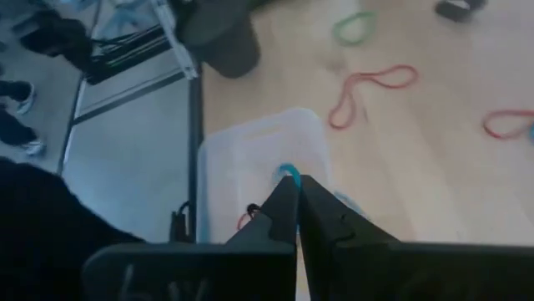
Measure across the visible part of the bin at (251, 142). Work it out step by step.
True span ≈ 19.0 cm
Edge pixels: (197, 193), (328, 154)
Span in the image = √((328 - 197)² + (193 - 154)²) = 137 px
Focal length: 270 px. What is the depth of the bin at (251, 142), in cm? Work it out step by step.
Depth = focal length × true span / span in the image = 270 × 19.0 / 137 = 37.4 cm
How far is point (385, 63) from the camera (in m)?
0.367
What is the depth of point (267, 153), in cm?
37.3
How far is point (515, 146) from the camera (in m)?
0.272
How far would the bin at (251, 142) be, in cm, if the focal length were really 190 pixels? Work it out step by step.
Depth = focal length × true span / span in the image = 190 × 19.0 / 137 = 26.4 cm
